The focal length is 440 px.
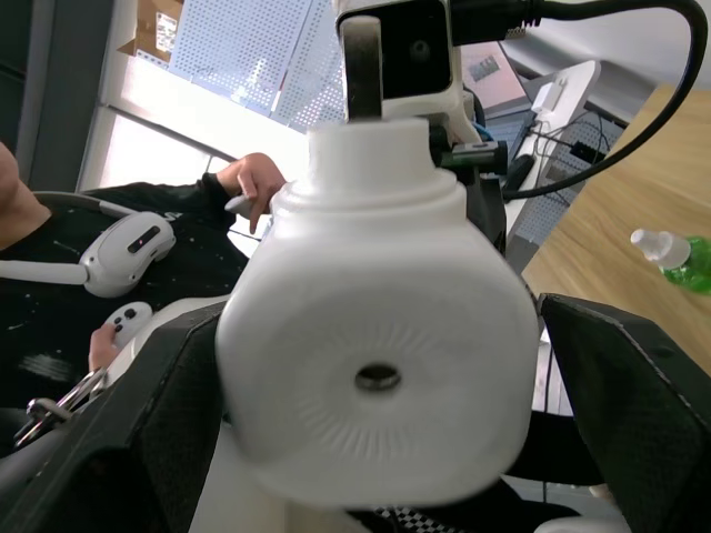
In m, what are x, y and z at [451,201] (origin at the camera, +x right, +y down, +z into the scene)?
(0.017, -0.011, 0.078)

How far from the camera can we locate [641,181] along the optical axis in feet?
1.768

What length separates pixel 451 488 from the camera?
87 mm

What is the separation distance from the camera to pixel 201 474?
8.2 centimetres

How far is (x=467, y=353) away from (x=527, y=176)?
923mm

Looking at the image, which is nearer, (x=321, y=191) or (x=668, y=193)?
(x=321, y=191)

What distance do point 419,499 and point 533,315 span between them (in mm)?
45

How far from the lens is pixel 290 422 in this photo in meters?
0.081

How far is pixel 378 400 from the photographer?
8.2cm

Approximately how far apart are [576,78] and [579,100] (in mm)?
72

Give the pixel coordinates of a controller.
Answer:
[131, 321]

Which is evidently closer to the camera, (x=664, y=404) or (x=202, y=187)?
(x=664, y=404)

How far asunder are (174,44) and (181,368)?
1.804 meters

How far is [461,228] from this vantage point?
0.078 m

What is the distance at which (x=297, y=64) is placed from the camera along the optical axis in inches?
60.82

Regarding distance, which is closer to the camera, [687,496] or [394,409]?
[687,496]

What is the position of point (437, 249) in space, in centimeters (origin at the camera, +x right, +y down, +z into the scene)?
(1.4, -0.3, 7.2)

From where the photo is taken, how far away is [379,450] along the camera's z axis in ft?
0.283
